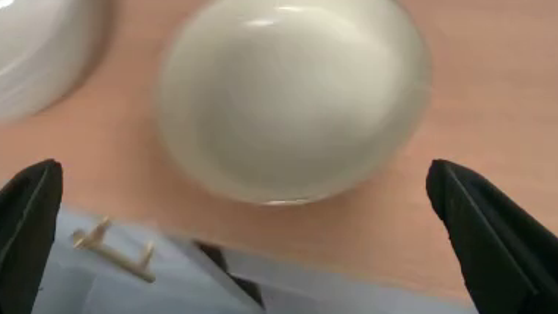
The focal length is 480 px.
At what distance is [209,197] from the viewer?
26.7 centimetres

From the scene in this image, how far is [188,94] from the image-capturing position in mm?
285

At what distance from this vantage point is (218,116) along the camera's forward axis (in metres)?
0.285

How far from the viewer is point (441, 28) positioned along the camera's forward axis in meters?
0.290

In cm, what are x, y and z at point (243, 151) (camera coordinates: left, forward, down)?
(2.1, 27.5, -0.3)

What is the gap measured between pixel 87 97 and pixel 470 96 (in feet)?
0.758

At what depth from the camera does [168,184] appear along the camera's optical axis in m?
0.274

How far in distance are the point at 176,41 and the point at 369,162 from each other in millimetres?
136

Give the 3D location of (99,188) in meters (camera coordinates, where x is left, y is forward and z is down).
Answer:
(0.109, 0.281, 0.019)

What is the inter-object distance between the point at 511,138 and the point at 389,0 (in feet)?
0.312

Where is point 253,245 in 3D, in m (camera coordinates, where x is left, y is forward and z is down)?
(0.014, 0.253, 0.047)

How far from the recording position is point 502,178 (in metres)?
0.243

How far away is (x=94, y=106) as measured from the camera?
30.7cm

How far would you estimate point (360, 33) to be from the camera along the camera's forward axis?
0.945ft

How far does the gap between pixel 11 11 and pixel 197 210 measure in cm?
22.7

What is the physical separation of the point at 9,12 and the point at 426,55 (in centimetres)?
29.7

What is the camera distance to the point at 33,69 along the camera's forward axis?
0.857 feet

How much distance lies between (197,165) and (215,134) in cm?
2.8
